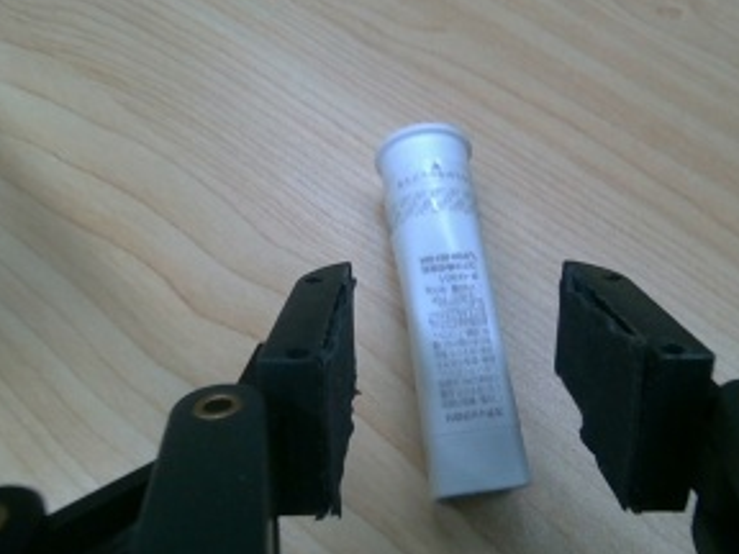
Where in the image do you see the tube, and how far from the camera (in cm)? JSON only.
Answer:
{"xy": [450, 311], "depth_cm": 12.3}

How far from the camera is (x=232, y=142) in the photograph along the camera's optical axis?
0.570 feet

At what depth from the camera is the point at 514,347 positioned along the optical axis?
14.1cm

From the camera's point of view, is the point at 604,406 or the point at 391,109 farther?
the point at 391,109

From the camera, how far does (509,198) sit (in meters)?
0.161

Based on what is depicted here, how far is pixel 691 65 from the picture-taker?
18.3 centimetres

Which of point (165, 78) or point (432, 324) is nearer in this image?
point (432, 324)

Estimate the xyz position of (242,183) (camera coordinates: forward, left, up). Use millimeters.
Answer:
(167, 37, 28)

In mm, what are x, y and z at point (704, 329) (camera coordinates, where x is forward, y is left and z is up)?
(141, -89, -14)

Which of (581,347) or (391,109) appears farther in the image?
(391,109)

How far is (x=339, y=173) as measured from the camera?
16.7cm

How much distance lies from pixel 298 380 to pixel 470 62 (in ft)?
0.490

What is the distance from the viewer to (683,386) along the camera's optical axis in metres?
0.067

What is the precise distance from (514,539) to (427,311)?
0.177 feet

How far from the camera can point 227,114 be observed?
179 millimetres

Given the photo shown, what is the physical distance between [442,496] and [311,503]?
0.042 m

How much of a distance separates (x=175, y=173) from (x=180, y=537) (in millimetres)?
136

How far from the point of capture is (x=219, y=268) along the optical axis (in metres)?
0.155
